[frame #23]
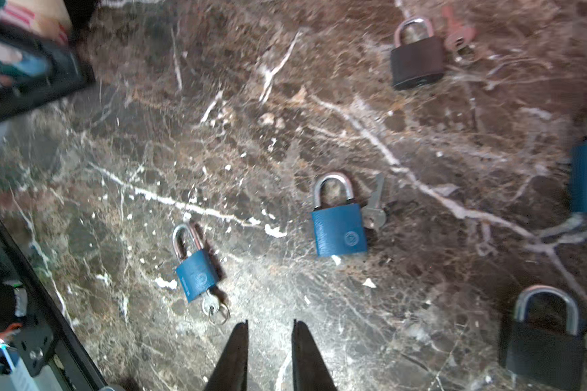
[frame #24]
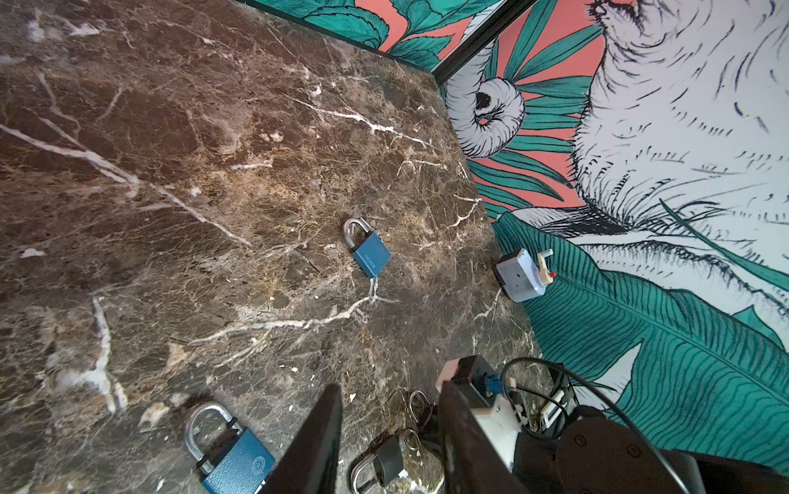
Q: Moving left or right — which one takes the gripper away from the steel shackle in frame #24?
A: right
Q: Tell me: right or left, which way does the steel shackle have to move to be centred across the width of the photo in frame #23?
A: left
